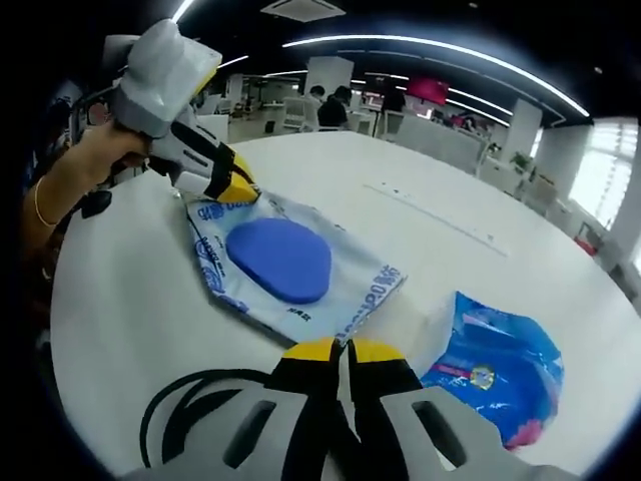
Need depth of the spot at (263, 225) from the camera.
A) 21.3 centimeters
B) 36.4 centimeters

A) 21.3 centimeters

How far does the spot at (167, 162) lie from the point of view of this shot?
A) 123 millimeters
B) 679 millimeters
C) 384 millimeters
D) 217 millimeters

A) 123 millimeters

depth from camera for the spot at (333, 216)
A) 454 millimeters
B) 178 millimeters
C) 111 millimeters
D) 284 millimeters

D) 284 millimeters

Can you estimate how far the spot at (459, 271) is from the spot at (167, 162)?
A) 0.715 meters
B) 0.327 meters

B) 0.327 meters

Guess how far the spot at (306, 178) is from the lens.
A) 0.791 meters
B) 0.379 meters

B) 0.379 meters

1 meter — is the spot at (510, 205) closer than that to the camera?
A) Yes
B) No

A) Yes

